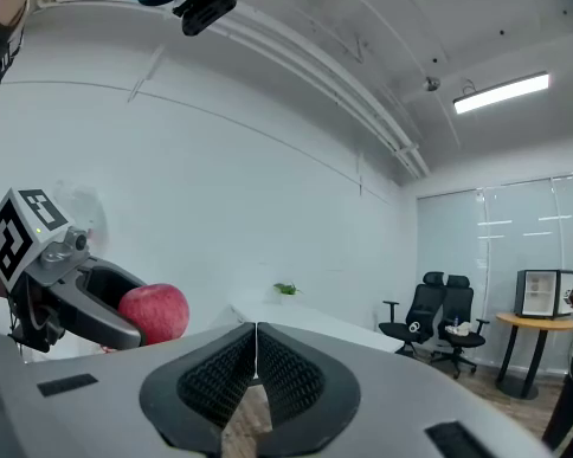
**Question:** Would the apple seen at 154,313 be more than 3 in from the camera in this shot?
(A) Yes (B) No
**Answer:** (A) Yes

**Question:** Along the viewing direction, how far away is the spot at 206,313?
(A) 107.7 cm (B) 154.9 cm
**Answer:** (A) 107.7 cm

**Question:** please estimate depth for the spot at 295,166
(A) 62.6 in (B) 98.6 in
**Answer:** (A) 62.6 in

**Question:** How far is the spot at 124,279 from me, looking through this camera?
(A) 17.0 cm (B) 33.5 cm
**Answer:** (A) 17.0 cm

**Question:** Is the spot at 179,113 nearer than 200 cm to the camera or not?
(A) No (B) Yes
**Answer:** (B) Yes

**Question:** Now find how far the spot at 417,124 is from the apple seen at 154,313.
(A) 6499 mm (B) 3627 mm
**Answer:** (B) 3627 mm

